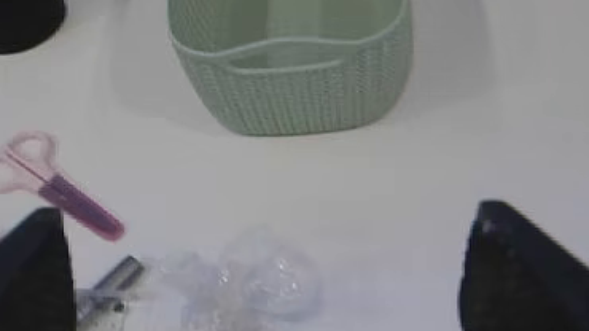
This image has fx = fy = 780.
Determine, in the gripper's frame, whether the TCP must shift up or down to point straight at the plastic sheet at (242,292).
down
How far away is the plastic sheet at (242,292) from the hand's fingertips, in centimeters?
34.6
